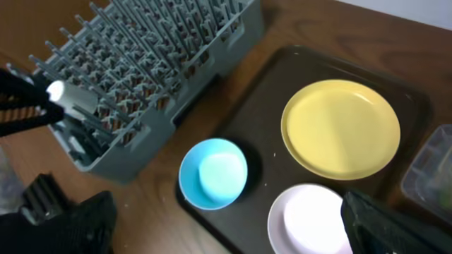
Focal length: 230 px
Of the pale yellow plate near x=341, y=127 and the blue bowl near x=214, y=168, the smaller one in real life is the blue bowl.
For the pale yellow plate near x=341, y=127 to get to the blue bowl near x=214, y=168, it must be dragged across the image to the left.
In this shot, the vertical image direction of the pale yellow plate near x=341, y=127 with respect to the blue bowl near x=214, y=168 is up.
